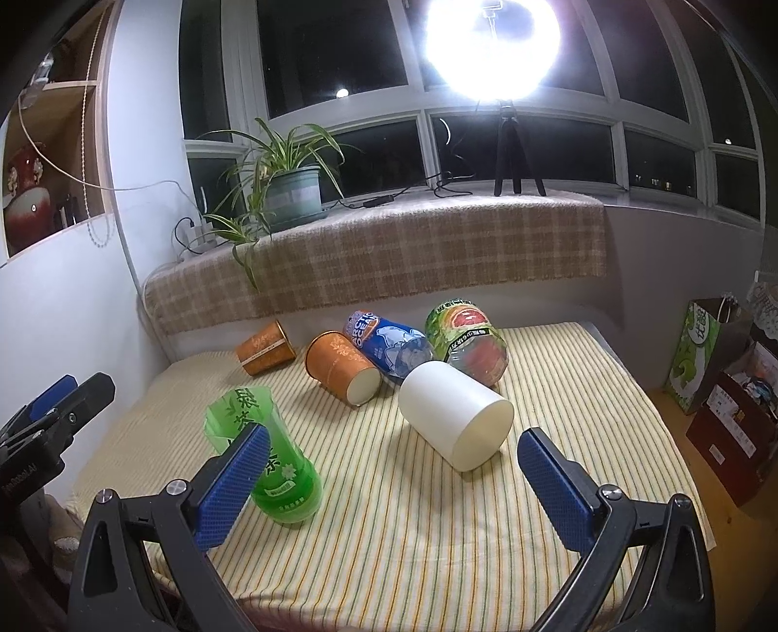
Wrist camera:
<question>Suppose a light puff of air blows the white cup at [460, 417] slightly toward the camera's left. Do the white cup at [460, 417] and the green tea bottle at [287, 490] end up further apart or closer together?</question>
<answer>closer together</answer>
<question>To crop this photo so the green tea bottle at [287, 490] is cut out but the white cup at [460, 417] stays in, which side should be trimmed: left or right?</question>
<answer>left</answer>
